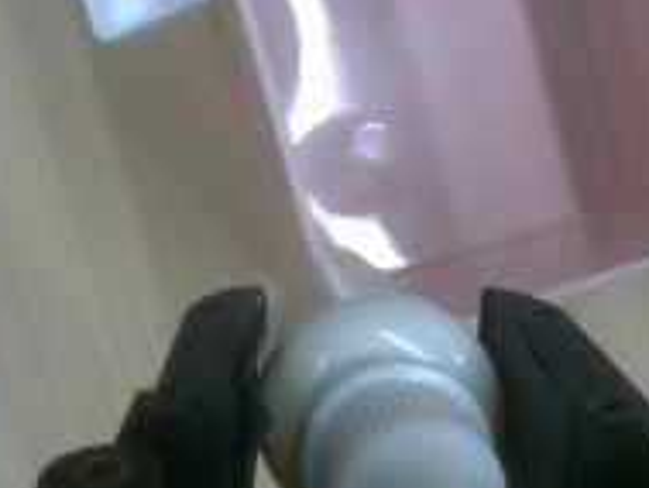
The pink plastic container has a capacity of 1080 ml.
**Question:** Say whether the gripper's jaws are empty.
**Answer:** No

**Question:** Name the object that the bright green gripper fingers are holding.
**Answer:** The fingers are black, not green; they hold a whitish bottle.

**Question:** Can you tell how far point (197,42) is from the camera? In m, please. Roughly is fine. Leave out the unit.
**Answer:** 0.28

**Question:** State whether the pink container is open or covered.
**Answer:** The pink container is open at the top.

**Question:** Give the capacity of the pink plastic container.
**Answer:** 1080 ml

